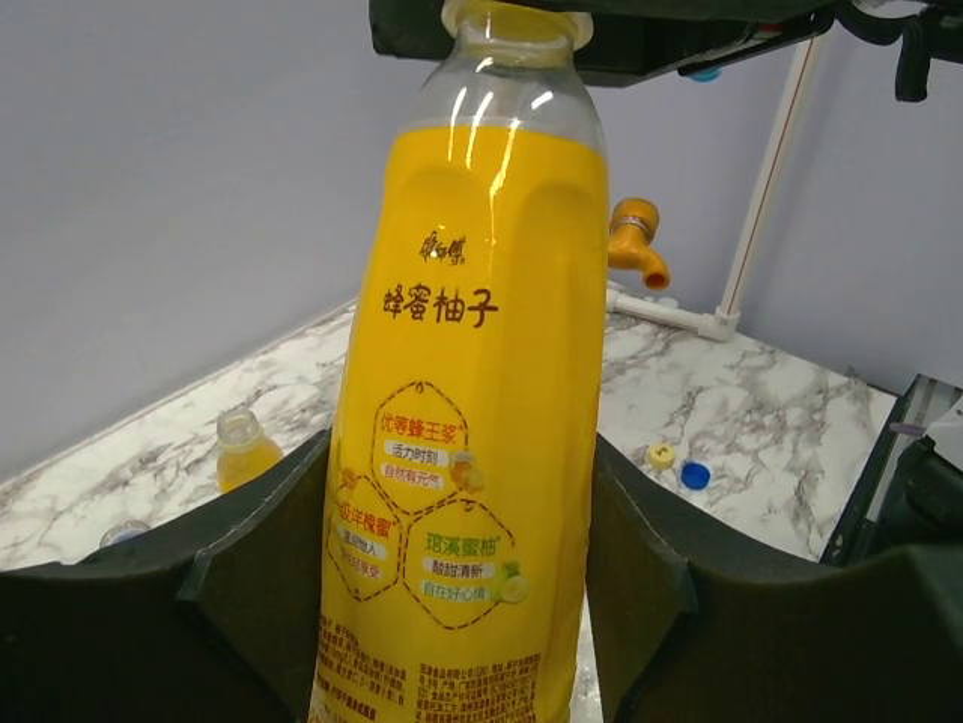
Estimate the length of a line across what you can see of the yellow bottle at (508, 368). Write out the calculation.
Actual span ≈ 5.0 cm
Edge pixels: (349, 356), (599, 376)
Span in the image = sqrt((599 - 349)^2 + (376 - 356)^2) = 251 px
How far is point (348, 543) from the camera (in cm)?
11.2
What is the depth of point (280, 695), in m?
0.095
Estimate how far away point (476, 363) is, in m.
0.104
